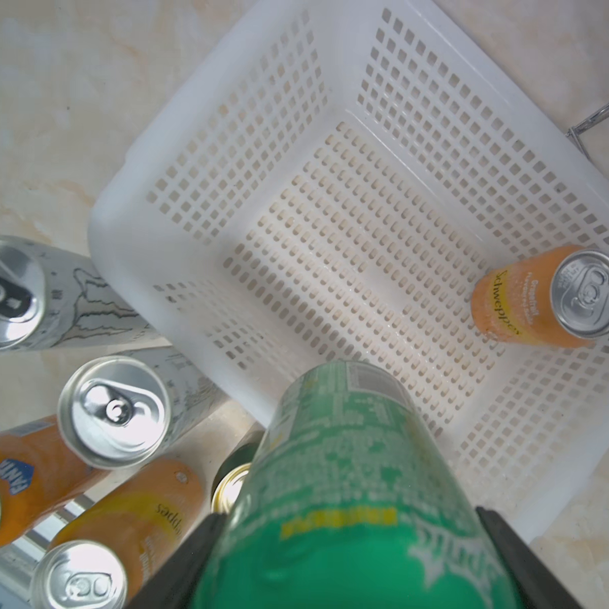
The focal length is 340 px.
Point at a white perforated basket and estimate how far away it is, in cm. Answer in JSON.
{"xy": [347, 168], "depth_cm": 32.0}
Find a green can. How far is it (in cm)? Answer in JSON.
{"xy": [354, 527], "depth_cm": 5.8}
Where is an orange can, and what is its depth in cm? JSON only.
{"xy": [9, 476], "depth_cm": 20.4}
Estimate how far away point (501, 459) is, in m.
0.280
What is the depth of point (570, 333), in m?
0.219
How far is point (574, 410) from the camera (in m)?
0.258
